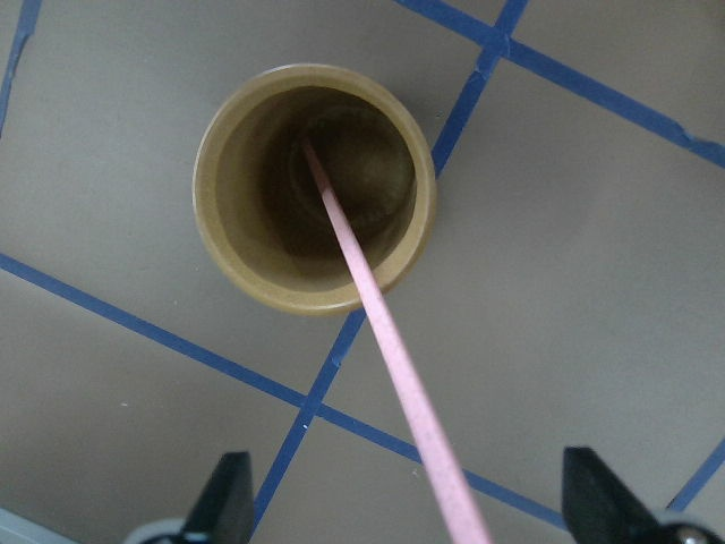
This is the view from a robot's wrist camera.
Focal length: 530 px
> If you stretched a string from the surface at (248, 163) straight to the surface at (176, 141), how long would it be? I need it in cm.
10.7 centimetres
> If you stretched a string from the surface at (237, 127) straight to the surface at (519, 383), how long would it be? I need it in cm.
22.7 centimetres
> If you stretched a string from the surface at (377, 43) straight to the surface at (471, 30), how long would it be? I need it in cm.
4.8 centimetres
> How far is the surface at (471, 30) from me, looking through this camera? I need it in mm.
266 millimetres
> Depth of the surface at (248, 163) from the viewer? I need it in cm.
21.2 centimetres
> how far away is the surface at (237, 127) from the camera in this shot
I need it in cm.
17.5 centimetres
